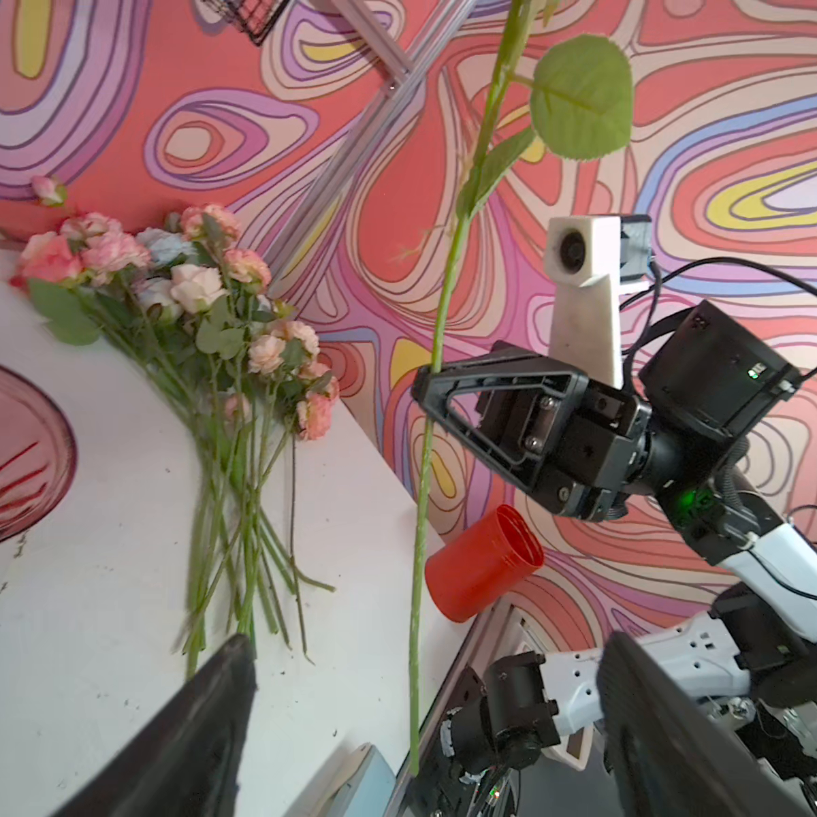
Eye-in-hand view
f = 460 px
Is the red cup at (x=493, y=554) positioned on the right or on the left of the pale pink flower at (x=199, y=284), as seen in the image?
right
To reach the pale pink flower at (x=199, y=284), which vertical direction in the picture must the red cup at (x=493, y=554) travel?
up
